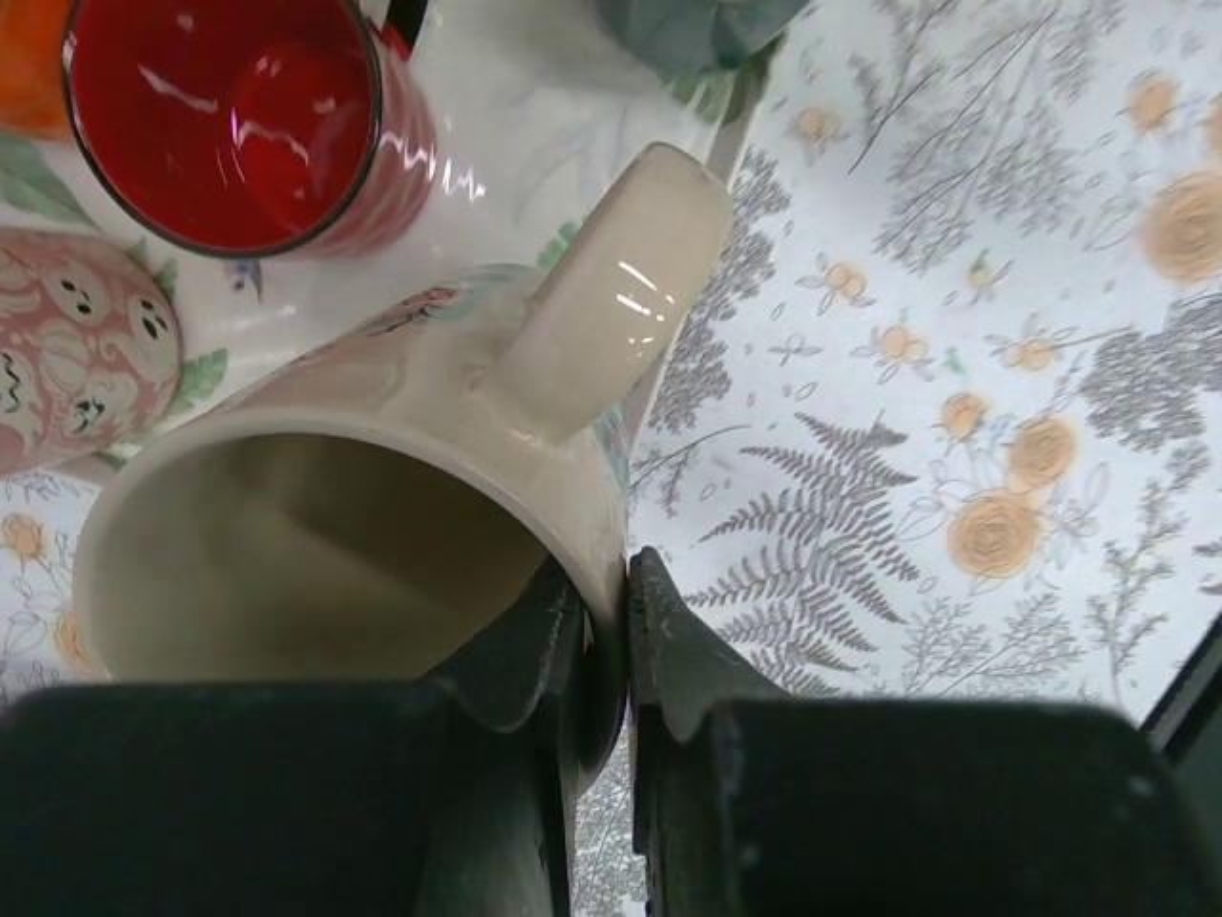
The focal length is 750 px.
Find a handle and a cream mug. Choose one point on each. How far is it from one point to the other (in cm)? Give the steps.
Handle: pixel (625, 285), depth ≈ 10.6 cm
Cream mug: pixel (337, 526), depth ≈ 17.8 cm
Offset in the image plane ≈ 7.9 cm
Depth offset = 17.8 − 10.6 = 7.2 cm
Straight-line distance = √(offset in the image plane² + depth offset²) = √(7.9² + 7.2²) = 10.7 cm
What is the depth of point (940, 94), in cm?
29.1
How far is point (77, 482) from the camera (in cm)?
32.6
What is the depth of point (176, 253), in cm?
29.8
